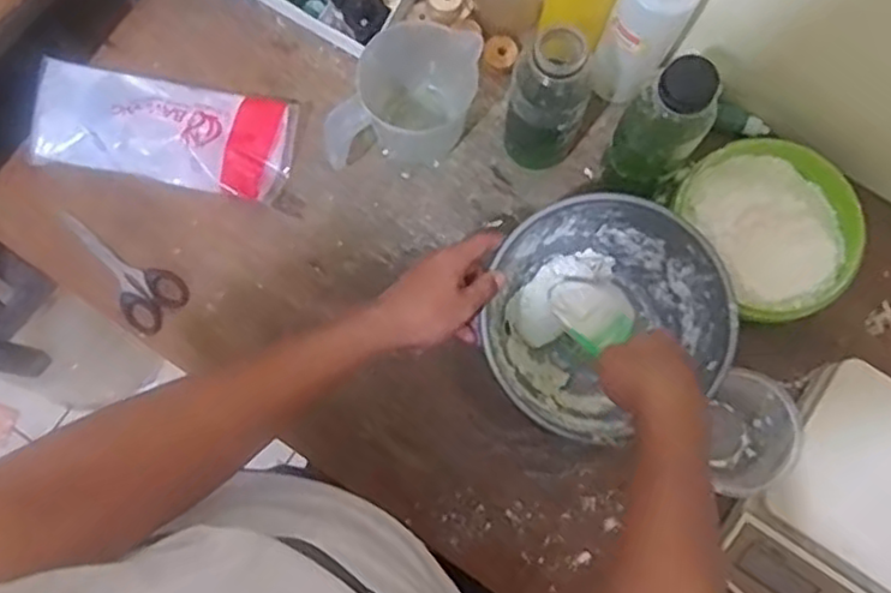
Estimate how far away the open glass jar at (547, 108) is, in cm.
65.8
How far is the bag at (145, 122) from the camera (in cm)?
74.3
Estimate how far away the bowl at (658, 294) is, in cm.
66.8
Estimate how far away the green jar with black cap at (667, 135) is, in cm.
65.1
